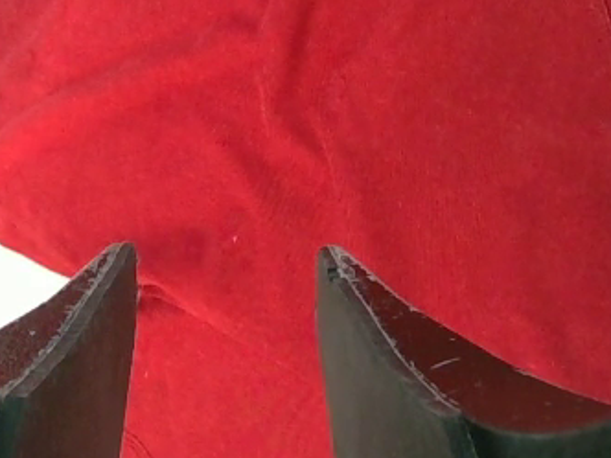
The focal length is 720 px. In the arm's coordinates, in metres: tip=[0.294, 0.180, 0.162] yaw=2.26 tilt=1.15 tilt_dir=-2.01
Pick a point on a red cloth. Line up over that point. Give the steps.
Red cloth: at (437, 2)
Where the gripper would land: (507, 244)
Error right in the image ≈ -0.023 m
Error up in the image ≈ 0.090 m
Image right, in the arm's axes = (cos(yaw), sin(yaw)) = (cos(2.26), sin(2.26)) = (-0.636, 0.772)
Image up, in the arm's axes = (-sin(yaw), cos(yaw)) = (-0.772, -0.636)
Move = error right × image right + error up × image up = -0.023 × (-0.636, 0.772) + 0.090 × (-0.772, -0.636) = (-0.055, -0.075) m
Target = tip + move = (0.294, 0.180) + (-0.055, -0.075) = (0.239, 0.105) m
Distance to move = √((-0.055)² + (-0.075)²) = 0.093 m
Already lined up (within 0.02 m)? 0.093 ≥ 0.02, so no
